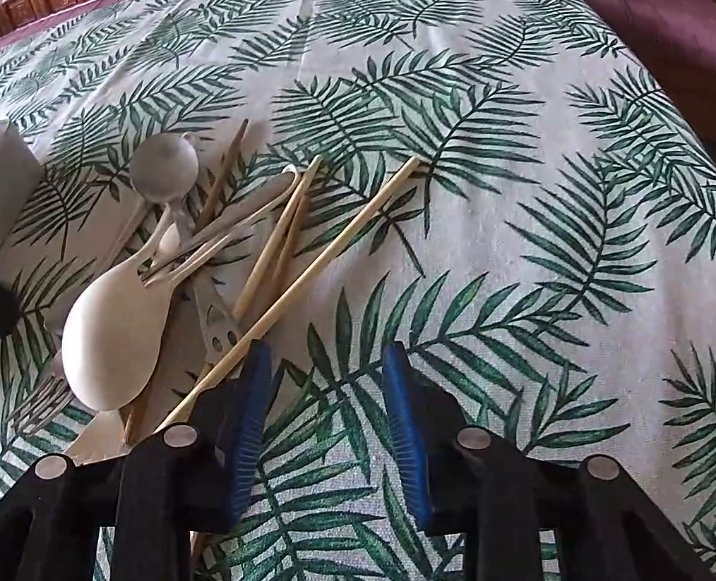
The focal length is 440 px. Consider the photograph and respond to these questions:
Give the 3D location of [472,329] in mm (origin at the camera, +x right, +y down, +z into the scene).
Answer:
(47, 17, 176)

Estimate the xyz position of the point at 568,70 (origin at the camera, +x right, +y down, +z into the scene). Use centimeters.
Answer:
(16.7, -16.5, 27.7)

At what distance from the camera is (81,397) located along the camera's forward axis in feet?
0.505

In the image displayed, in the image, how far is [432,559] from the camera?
12.9cm

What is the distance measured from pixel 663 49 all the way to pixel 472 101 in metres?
0.612

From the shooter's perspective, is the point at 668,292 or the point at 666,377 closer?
the point at 666,377

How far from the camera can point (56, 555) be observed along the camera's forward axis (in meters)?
0.048

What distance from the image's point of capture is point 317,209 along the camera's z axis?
0.715 ft

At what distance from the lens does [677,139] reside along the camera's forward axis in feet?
0.754

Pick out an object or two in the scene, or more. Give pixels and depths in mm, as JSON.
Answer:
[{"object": "chopstick", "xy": [301, 288], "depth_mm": 186}]

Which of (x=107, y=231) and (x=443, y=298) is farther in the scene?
(x=107, y=231)

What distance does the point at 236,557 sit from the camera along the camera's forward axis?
13.3cm

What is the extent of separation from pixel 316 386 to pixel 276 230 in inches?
3.20

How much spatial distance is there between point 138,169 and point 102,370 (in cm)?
14.6

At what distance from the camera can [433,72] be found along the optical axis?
0.922 ft

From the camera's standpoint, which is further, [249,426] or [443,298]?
[443,298]

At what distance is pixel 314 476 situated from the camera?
14.9 centimetres

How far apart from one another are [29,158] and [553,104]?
0.380m
